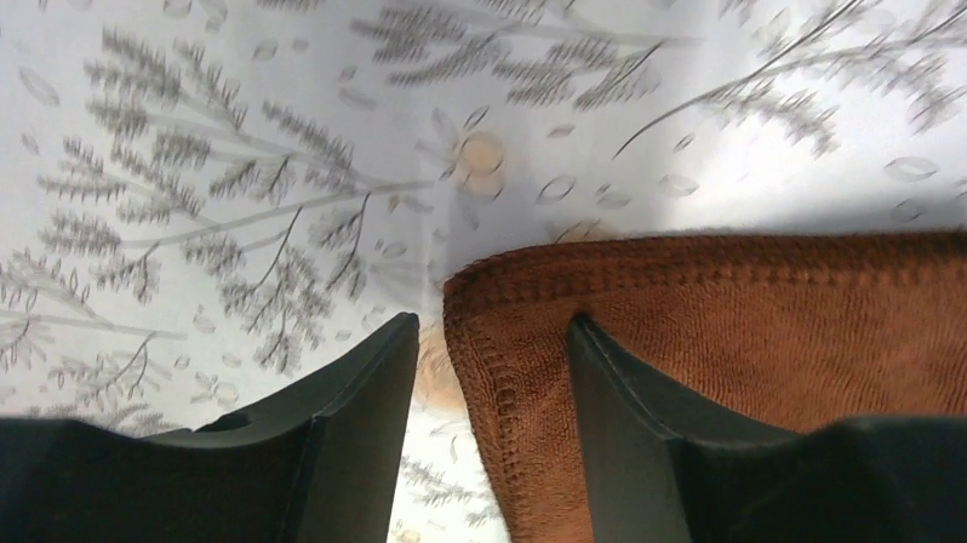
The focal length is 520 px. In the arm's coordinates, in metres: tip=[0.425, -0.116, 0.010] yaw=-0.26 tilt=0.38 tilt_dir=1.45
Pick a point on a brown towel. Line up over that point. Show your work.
Brown towel: at (818, 330)
Spot straight below the gripper: (492, 325)
Offset right in the image ≈ 0.091 m
Offset up in the image ≈ 0.003 m
Image right, in the arm's axes = (cos(yaw), sin(yaw)) = (cos(-0.26), sin(-0.26)) = (0.966, -0.257)
Image up, in the arm's axes = (-sin(yaw), cos(yaw)) = (0.257, 0.966)
Move = offset right * image right + offset up * image up = 0.091 * (0.966, -0.257) + 0.003 * (0.257, 0.966) = (0.089, -0.020) m
Target = tip + move = (0.425, -0.116) + (0.089, -0.020) = (0.514, -0.136) m
Length of the move = sqrt(0.089^2 + (-0.020)^2) = 0.091 m
Lined up before the move (within 0.02 m)? 0.091 >= 0.02, so no
